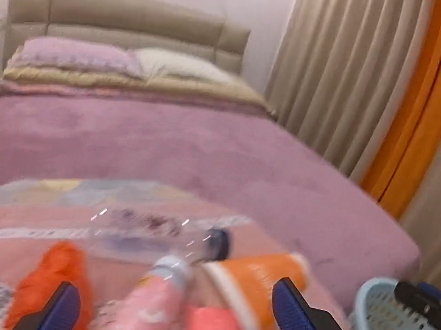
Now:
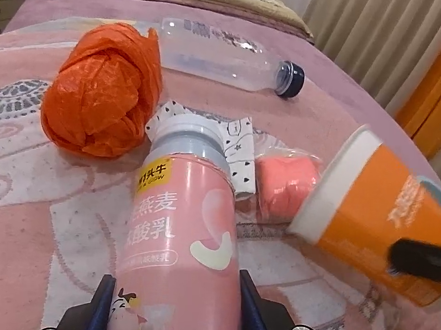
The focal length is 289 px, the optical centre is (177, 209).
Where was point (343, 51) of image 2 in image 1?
[307, 121]
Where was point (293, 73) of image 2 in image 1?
[221, 239]
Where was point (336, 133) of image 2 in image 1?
hidden
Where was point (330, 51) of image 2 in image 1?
[293, 123]
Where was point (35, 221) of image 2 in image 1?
out of view
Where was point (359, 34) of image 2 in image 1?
[320, 102]
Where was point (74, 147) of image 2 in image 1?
out of view
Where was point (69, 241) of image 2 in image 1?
out of view
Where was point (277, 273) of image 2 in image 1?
out of view
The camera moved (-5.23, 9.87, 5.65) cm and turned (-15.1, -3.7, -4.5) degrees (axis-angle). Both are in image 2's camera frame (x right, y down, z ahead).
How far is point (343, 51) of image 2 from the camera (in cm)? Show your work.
Same point in image 1: (307, 121)
Lens distortion: too large to triangulate
Depth ~ 176.3 cm
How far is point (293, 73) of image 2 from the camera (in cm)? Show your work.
Same point in image 1: (221, 239)
Lens distortion: too large to triangulate
Depth ~ 25.7 cm
